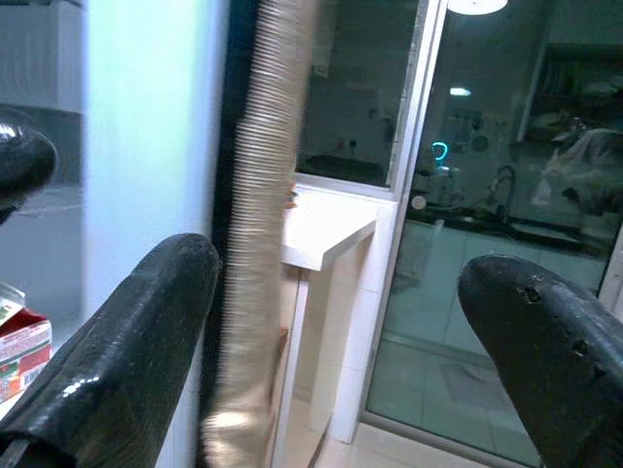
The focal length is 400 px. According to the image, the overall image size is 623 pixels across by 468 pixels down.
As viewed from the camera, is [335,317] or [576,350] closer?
[576,350]

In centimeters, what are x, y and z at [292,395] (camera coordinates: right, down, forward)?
(-2.6, 31.5, 74.8)

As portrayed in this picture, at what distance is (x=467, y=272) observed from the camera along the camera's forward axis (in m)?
0.094

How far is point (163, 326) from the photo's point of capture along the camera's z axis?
6.8 cm

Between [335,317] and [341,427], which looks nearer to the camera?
[335,317]

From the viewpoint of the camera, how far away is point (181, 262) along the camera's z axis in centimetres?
8.1

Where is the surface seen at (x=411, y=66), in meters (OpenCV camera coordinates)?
(0.269, -0.419, 0.992)

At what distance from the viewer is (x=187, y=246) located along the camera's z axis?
87mm

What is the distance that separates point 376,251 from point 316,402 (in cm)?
41.0

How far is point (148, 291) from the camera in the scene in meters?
0.068

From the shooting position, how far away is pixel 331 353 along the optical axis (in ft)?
3.169

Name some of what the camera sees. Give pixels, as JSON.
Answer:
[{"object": "red carton", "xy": [24, 352]}]

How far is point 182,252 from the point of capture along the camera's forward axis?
84 mm

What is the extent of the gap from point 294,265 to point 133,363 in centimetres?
63.4

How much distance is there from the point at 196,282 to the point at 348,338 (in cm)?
108.4

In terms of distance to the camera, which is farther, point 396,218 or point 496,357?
point 396,218

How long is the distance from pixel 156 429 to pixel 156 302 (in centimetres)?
2.3

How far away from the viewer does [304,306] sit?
70.7cm
